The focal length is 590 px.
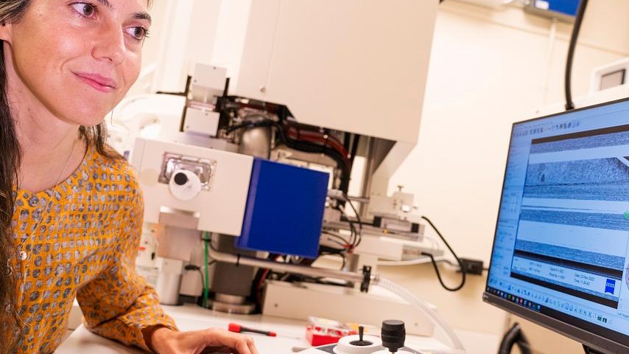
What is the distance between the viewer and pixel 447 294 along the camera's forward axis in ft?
10.7

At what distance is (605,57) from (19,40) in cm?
354

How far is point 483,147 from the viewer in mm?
3383

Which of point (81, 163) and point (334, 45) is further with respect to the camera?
point (334, 45)

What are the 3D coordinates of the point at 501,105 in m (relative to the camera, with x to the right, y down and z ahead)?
(1.09, -0.42, 3.42)

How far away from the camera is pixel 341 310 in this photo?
1585 mm

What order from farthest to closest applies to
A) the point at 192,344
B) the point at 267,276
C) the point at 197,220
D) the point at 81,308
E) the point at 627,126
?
the point at 267,276 → the point at 197,220 → the point at 81,308 → the point at 192,344 → the point at 627,126

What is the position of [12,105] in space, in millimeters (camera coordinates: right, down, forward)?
(-448, -107, 898)

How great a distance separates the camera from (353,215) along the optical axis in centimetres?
192

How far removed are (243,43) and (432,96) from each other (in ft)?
6.65

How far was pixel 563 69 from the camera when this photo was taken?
3.49m

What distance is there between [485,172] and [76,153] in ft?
9.01

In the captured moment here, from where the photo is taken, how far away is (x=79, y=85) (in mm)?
854

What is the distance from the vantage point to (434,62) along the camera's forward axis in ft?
10.9

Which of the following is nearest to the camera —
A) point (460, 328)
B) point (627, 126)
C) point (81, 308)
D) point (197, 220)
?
point (627, 126)

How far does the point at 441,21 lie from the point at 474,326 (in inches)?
67.9

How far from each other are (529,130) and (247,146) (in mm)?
796

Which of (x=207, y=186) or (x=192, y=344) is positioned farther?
(x=207, y=186)

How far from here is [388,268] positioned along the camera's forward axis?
3204 mm

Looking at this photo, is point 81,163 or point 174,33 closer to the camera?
point 81,163

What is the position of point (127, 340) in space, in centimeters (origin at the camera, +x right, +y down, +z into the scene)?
(-32, 28, 104)

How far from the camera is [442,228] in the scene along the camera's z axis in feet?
10.8

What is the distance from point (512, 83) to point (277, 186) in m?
2.43
